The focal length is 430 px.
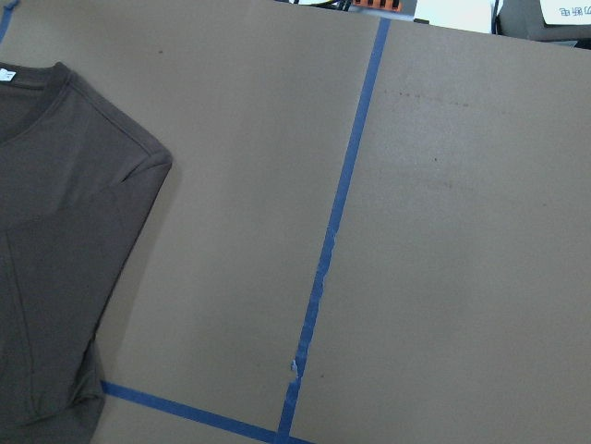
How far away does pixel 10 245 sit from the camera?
408mm

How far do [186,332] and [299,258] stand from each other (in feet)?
0.389

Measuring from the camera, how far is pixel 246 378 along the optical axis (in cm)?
36.3

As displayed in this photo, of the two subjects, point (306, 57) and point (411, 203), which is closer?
point (411, 203)

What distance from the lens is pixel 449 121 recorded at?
1.305 ft

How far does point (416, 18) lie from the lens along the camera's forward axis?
1.692ft

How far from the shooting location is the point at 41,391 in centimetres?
37.3

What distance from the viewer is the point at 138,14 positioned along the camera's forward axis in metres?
0.452

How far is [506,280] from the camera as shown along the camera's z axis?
1.190ft

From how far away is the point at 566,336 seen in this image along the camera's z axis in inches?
13.74

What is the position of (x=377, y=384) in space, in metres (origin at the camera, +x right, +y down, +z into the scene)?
(0.067, 0.135, 0.353)

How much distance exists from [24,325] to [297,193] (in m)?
0.277

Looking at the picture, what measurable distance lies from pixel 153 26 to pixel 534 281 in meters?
0.442

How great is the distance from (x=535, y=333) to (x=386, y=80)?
26.1 cm

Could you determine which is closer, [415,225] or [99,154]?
[415,225]

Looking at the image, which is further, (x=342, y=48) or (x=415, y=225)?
(x=342, y=48)

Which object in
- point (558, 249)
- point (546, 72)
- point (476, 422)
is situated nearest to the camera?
point (476, 422)

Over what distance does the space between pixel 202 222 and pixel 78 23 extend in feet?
0.870

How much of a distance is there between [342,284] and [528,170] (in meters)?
0.196

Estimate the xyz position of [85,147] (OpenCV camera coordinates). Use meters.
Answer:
(-0.210, -0.072, 0.424)

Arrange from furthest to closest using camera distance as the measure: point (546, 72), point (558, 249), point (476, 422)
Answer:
point (546, 72) > point (558, 249) > point (476, 422)

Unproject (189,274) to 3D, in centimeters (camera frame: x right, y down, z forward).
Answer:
(-9.7, 4.9, 38.7)

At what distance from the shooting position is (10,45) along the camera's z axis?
458mm
